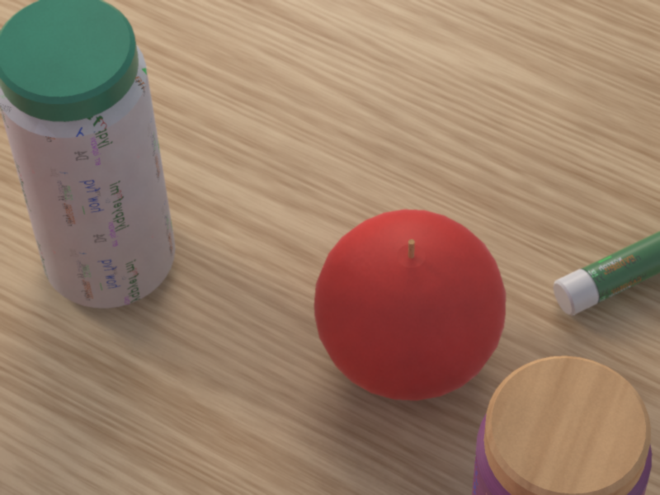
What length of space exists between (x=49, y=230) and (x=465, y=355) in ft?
0.599

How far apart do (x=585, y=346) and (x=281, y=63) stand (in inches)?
8.33

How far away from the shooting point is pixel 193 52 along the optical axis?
914 mm

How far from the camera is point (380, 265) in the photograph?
754mm

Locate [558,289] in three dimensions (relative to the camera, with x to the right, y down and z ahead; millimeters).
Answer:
(100, 18, 819)

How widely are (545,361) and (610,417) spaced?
3.1 centimetres

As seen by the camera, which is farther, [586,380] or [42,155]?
[42,155]

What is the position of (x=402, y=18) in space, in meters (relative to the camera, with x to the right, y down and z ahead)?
(0.036, -0.114, 0.923)

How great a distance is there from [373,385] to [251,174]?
14.9cm

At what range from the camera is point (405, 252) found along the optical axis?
0.755 metres

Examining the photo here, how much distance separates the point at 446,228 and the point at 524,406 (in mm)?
136

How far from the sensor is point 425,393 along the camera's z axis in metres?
0.767

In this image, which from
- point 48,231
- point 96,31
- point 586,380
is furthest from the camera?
point 48,231

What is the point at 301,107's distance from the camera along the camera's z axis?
89.3 centimetres

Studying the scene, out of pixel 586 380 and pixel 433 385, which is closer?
pixel 586 380

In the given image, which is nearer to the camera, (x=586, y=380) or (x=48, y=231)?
(x=586, y=380)

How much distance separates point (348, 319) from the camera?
0.755m

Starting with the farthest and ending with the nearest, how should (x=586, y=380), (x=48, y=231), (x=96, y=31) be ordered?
(x=48, y=231), (x=96, y=31), (x=586, y=380)

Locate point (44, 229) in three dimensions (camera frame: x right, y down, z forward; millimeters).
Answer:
(-120, -7, 786)

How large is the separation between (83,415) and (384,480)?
5.23 inches

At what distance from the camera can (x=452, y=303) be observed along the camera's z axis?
74.9 cm

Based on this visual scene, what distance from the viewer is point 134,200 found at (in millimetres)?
771

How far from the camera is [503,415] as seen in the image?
648 millimetres
